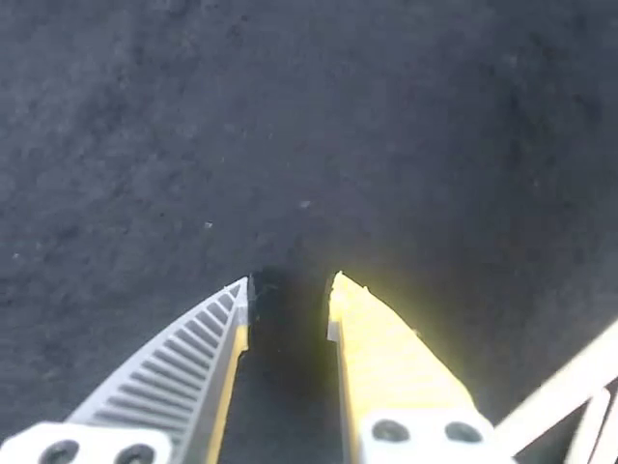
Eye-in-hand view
### How much distance separates the camera from the point at x=539, y=299?
A. 5.6 inches B. 8.1 inches C. 2.6 inches D. 3.8 inches
A

### closer one? the point at x=39, y=413 / the point at x=339, y=77
A. the point at x=339, y=77 B. the point at x=39, y=413
A

### Camera-to-point at x=455, y=112 range?
A. 2.3 inches B. 10.5 inches C. 22.1 inches D. 4.9 inches
D

### how far between the point at x=455, y=112 and the point at x=567, y=182
A. 1.2 inches B. 1.6 inches
B

### How far is the point at x=368, y=167 from me, looking through this camera?
A. 5.0 inches B. 17.5 inches C. 9.4 inches
A

### Find the distance between the point at x=39, y=413 and the point at x=435, y=108.
A. 3.1 inches B. 1.5 inches C. 6.4 inches D. 13.1 inches
C

### how far the point at x=339, y=77 from the point at x=368, y=167
A. 0.6 inches B. 0.3 inches C. 1.0 inches
C

